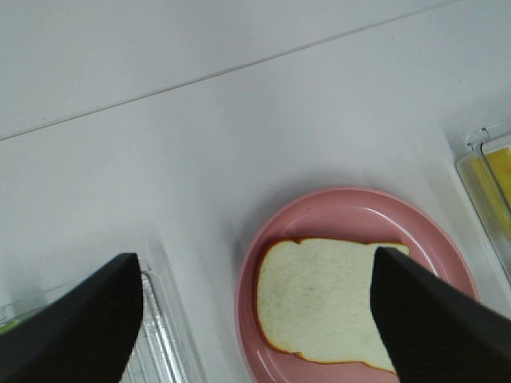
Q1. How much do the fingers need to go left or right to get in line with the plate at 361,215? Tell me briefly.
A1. Probably 0.10 m right.

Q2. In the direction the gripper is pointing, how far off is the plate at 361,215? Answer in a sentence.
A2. I'd say 0.23 m.

